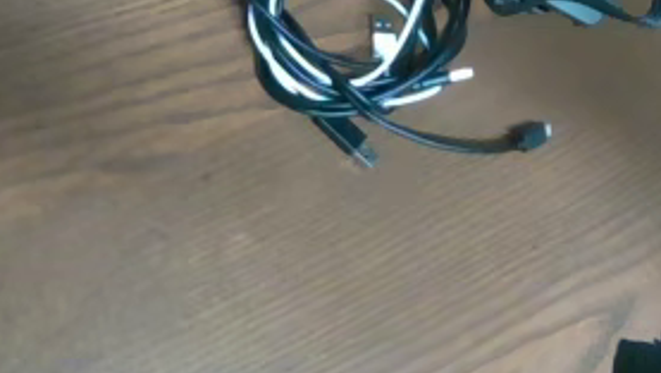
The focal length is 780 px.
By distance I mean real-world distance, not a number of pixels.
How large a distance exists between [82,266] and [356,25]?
0.693ft

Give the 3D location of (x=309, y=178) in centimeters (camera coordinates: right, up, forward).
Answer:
(-1.3, 0.5, 42.5)

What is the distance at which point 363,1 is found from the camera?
1.538 ft

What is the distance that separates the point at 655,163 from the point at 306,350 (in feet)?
0.83

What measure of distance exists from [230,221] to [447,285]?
0.401 feet

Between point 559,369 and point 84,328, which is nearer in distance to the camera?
point 84,328

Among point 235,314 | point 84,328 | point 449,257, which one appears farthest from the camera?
point 449,257

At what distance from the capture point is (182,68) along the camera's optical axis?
0.42 metres

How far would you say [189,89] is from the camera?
41.9 cm

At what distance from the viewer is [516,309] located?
439 millimetres

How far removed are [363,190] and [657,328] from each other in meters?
0.18

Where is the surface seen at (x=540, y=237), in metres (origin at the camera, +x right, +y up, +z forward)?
(0.118, -0.028, 0.456)

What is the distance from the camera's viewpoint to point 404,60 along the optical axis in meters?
0.46

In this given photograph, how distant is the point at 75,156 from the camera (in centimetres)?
38.9

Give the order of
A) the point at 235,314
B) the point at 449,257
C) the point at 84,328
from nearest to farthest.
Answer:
the point at 84,328, the point at 235,314, the point at 449,257

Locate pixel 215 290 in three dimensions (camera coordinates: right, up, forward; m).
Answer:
(-0.058, -0.051, 0.392)

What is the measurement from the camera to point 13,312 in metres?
0.36

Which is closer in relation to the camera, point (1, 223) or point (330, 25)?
point (1, 223)

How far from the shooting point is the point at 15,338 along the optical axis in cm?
35.8

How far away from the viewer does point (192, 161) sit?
1.337 feet

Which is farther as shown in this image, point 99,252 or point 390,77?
point 390,77

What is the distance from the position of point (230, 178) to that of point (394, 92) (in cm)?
10.7

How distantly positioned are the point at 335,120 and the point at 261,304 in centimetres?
10.9
